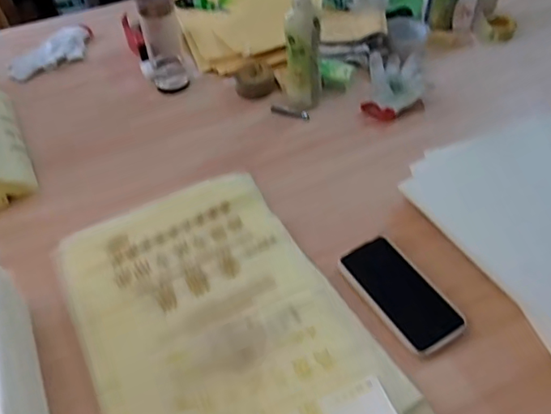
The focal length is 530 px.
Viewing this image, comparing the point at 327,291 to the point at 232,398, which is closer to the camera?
the point at 232,398

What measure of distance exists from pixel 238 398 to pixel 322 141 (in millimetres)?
446

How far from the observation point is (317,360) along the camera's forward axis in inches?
24.58

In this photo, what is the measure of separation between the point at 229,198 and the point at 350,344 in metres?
0.281

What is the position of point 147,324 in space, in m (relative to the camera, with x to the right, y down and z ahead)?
(-0.158, 0.143, 0.660)

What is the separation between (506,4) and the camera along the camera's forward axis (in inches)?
49.27

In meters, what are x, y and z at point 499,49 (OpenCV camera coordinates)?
(0.438, -0.307, 1.038)

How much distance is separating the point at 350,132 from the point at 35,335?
556 millimetres

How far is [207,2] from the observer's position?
116.1cm

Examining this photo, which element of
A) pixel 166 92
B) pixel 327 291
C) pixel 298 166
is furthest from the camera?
pixel 166 92

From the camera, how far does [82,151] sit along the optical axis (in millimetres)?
931

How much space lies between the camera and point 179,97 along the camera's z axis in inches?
39.30

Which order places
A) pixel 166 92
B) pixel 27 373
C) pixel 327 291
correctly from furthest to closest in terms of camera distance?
pixel 166 92 > pixel 327 291 > pixel 27 373

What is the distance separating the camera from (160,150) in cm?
94.5

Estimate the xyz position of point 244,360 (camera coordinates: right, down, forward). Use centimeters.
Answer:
(-3.6, 17.7, 62.7)

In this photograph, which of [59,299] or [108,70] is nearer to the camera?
[59,299]

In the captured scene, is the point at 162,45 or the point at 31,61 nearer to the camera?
the point at 162,45

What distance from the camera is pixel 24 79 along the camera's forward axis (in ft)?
3.434

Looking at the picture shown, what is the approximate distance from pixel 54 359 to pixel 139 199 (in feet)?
1.017

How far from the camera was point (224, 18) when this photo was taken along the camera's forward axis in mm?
1117

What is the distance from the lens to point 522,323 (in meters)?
0.635

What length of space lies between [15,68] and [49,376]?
0.699 metres

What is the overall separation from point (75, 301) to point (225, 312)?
0.193 metres
